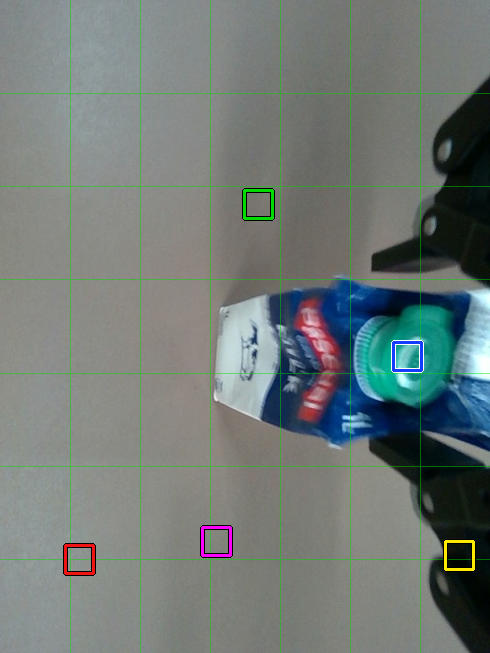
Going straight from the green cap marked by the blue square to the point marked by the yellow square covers 2.3 inches.
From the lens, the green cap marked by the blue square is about 5.2 inches away.
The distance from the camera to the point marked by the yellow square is 4.2 inches.
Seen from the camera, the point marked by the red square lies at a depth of 11.1 inches.
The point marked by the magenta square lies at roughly 12.3 inches from the camera.
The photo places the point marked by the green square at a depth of 12.8 inches.
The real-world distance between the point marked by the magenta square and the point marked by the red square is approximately 4.0 inches.
